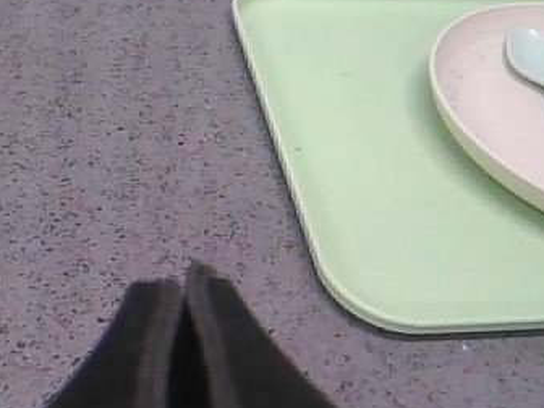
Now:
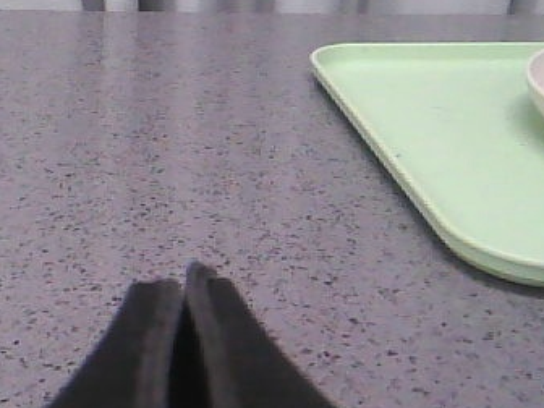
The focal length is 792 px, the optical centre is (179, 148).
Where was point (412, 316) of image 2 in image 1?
hidden
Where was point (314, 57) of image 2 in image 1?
[236, 1]
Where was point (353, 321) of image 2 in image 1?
hidden
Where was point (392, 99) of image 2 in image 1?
[306, 59]
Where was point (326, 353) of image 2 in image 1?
out of view
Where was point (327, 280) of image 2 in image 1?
hidden
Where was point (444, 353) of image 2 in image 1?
out of view
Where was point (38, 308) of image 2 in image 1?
out of view
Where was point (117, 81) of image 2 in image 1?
[35, 18]
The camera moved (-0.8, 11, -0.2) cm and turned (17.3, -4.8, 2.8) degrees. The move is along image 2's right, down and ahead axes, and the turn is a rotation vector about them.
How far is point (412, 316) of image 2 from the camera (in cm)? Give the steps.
Match in image 1: hidden, so can't triangulate
Depth ≈ 26.3 cm
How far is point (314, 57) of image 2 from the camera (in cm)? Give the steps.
Match in image 1: (236, 1)
Lens distortion: small
With the camera's turn undone = (236, 1) rotated by (-17.3, 4.8, -2.8) degrees = (301, 238)
Parallax in y = 238 − 57 = 181 px
Pixels from centre = 238 − 148 = 90 px
Depth = (focal length × move down − pixels from centre × move ahead) ÷ parallax = (792 × 11 − 90 × (-0.2)) ÷ 181 = (8712 − (-18)) ÷ 181 = 8730 ÷ 181 = 48.2 cm
